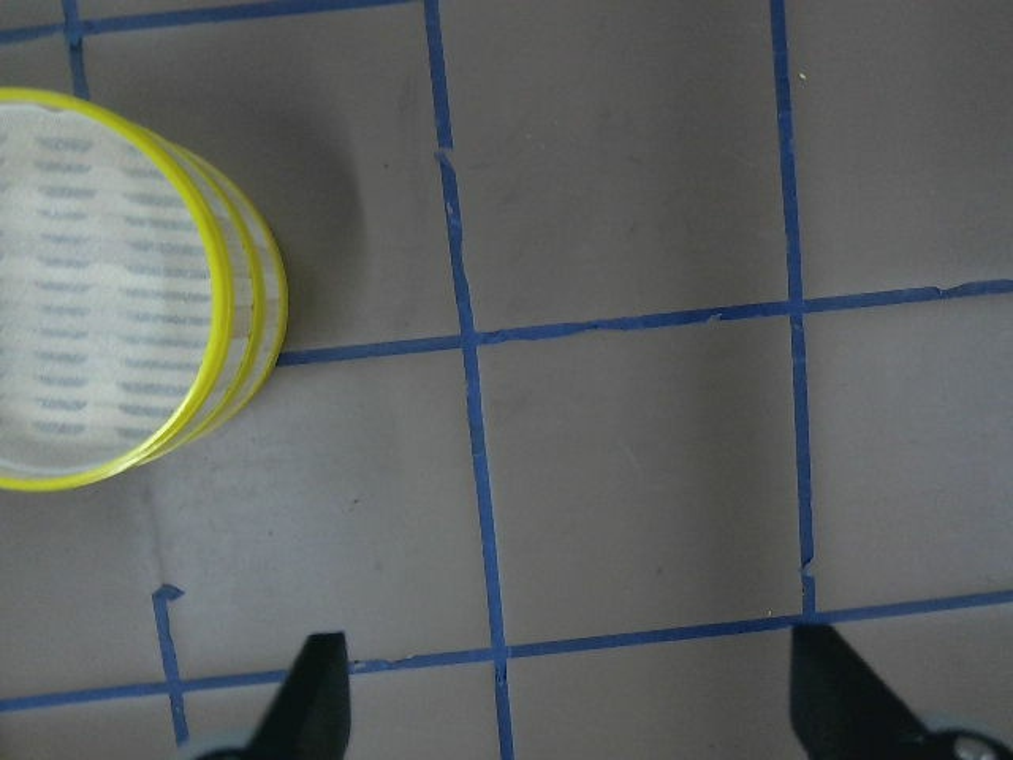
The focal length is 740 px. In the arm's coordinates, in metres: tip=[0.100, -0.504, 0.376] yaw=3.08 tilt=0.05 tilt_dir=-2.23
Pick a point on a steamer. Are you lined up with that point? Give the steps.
Steamer: pixel (97, 285)
Going straight down, the gripper lands at: (513, 425)
Error right in the image ≈ -0.244 m
Error up in the image ≈ 0.099 m
Image right, in the arm's axes = (cos(yaw), sin(yaw)) = (cos(3.08), sin(3.08)) = (-0.998, 0.062)
Image up, in the arm's axes = (-sin(yaw), cos(yaw)) = (-0.062, -0.998)
Move = error right · image right + error up · image up = -0.244 · (-0.998, 0.062) + 0.099 · (-0.062, -0.998) = (0.237, -0.114) m
Target = tip + move = (0.100, -0.504) + (0.237, -0.114) = (0.337, -0.618) m
Distance to move = √(0.237² + (-0.114)²) = 0.263 m
Lined up (within 0.02 m)? 0.263 ≥ 0.02, so no
